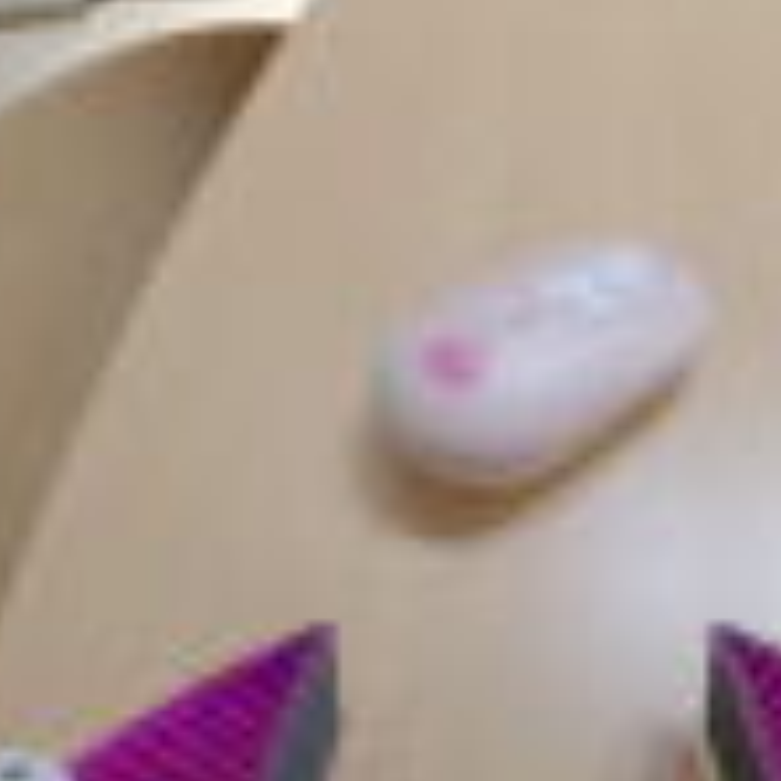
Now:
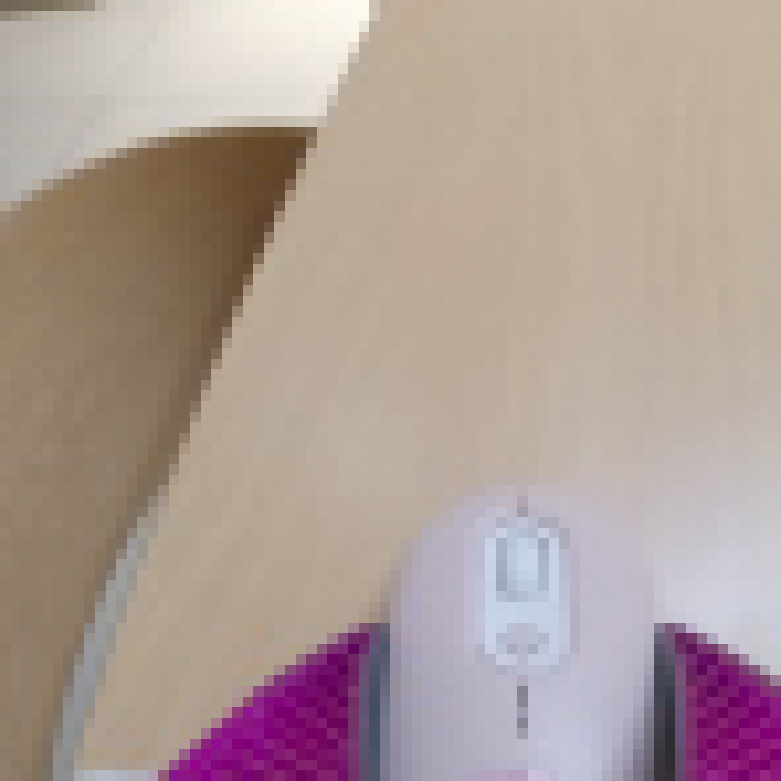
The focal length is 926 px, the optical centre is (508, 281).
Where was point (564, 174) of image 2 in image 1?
[479, 27]
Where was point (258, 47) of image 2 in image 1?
hidden
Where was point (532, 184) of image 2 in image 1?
[455, 33]
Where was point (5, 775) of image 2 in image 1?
[17, 522]
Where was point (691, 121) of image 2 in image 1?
out of view
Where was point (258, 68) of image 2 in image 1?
hidden
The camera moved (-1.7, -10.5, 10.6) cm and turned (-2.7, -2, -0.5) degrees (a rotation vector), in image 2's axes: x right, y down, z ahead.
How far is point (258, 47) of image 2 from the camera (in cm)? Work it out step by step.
Match in image 1: hidden, so can't triangulate
Depth by eye ~ 186.0 cm
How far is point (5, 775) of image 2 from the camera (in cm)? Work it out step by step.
Match in image 1: (17, 522)
Lens distortion: too large to triangulate
Depth by eye ~ 28.9 cm
